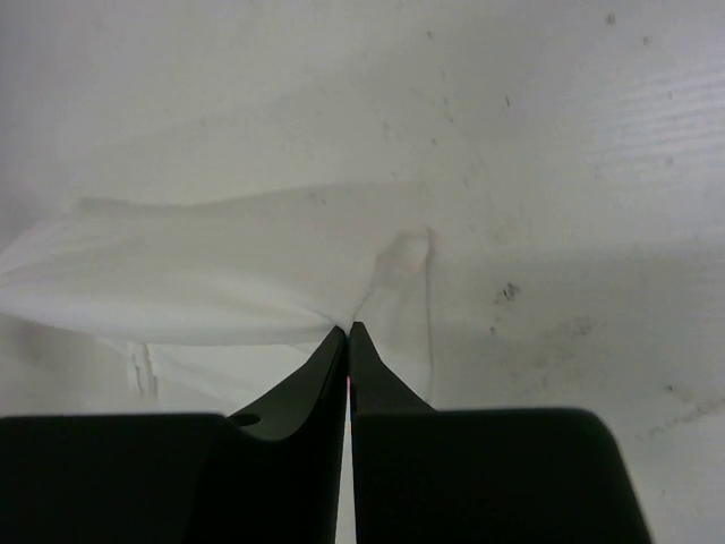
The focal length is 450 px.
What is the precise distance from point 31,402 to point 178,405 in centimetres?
30.1

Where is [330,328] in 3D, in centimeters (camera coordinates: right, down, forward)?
(-1.9, 2.9, 24.8)

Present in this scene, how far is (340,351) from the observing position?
0.12 meters

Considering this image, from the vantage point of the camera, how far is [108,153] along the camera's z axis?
1.168 ft

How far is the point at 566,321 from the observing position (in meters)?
0.18

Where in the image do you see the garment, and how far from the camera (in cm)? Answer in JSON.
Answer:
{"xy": [227, 272], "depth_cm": 28.8}

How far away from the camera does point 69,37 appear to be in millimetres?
367

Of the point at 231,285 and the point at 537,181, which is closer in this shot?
the point at 537,181

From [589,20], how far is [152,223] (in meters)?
0.30

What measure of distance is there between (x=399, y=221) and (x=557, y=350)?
0.302 feet

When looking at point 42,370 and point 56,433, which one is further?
point 42,370

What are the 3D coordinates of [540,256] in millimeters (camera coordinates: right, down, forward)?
(73, -8, 184)

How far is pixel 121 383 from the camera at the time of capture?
39.3 centimetres

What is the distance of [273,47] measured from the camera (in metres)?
0.25

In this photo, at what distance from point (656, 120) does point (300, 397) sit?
15.7 cm

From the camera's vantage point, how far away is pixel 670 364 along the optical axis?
6.43 inches

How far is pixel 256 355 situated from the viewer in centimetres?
29.1

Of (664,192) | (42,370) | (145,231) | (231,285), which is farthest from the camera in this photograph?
(42,370)
